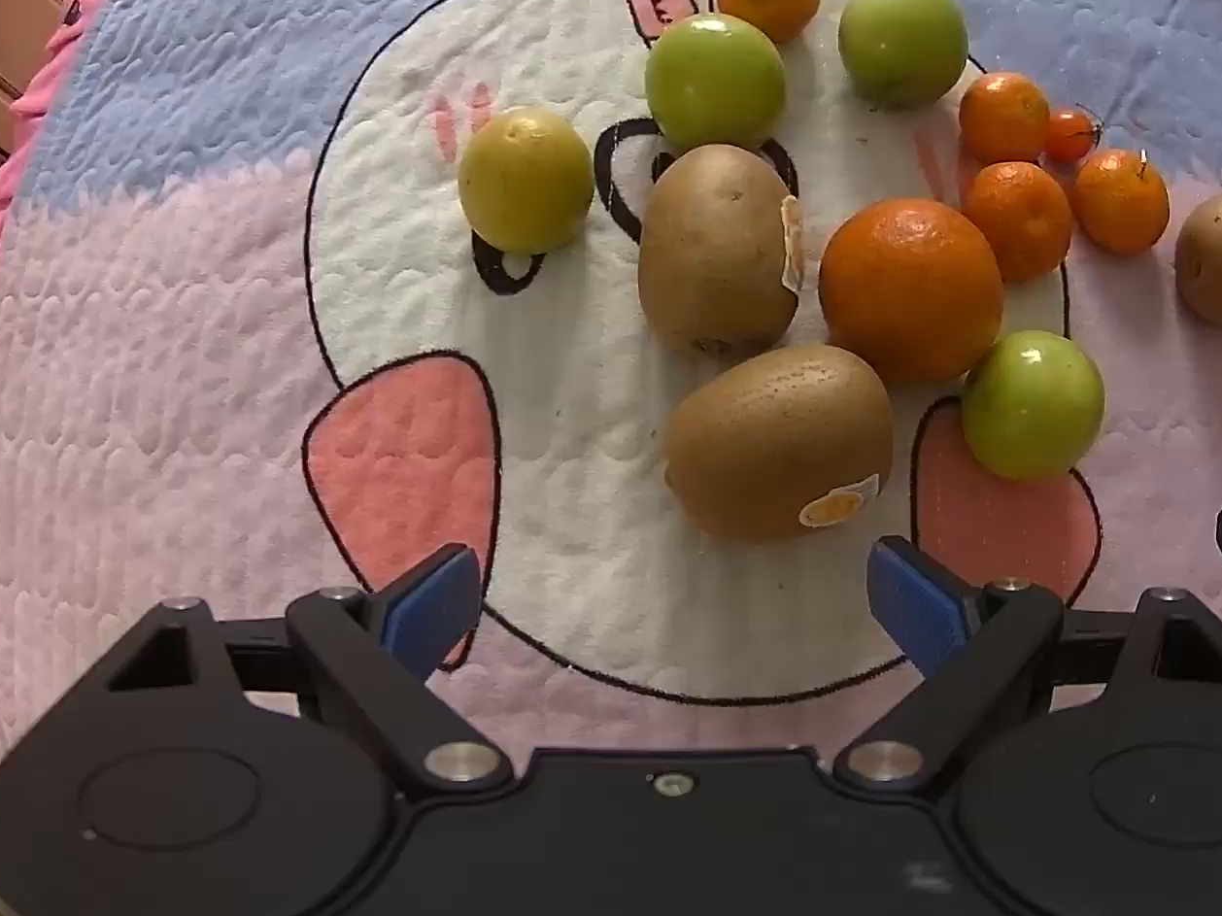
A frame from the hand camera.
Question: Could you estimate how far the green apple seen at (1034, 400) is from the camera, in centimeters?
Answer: around 19 centimeters

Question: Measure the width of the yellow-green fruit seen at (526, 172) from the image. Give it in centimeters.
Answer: around 4 centimeters

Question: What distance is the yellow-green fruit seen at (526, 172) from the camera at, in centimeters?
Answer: around 21 centimeters

